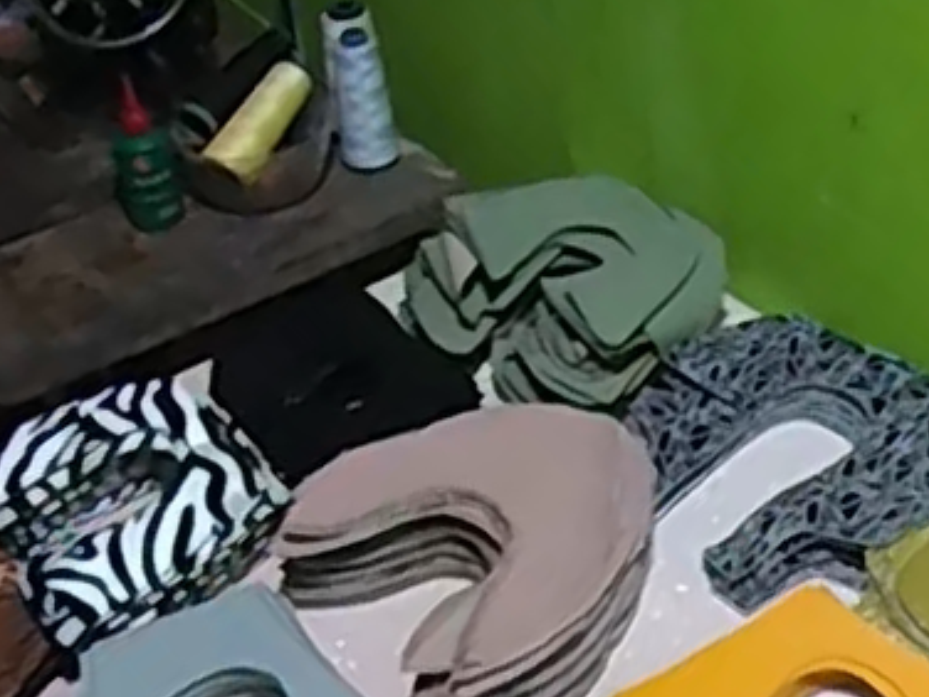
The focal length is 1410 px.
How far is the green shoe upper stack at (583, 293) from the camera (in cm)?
90.5
